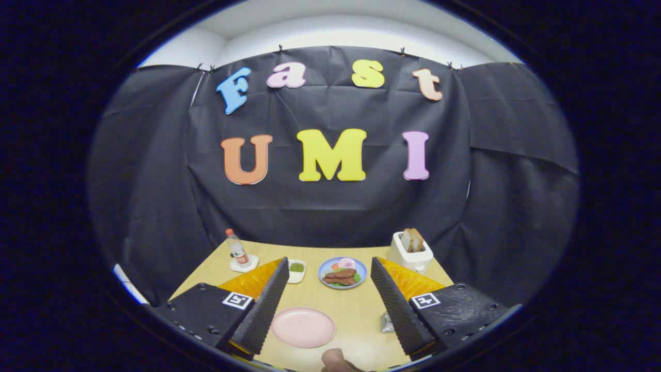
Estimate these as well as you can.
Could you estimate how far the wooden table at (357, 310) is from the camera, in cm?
Roughly 41.2 centimeters.

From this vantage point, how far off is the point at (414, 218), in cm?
The depth is 91.1 centimeters.

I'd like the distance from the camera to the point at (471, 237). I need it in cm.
It's roughly 74.4 centimeters from the lens.

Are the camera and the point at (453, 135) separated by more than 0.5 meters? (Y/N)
Y

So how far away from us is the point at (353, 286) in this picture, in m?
I'd say 0.510 meters.

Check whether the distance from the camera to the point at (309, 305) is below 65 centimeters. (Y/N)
Y

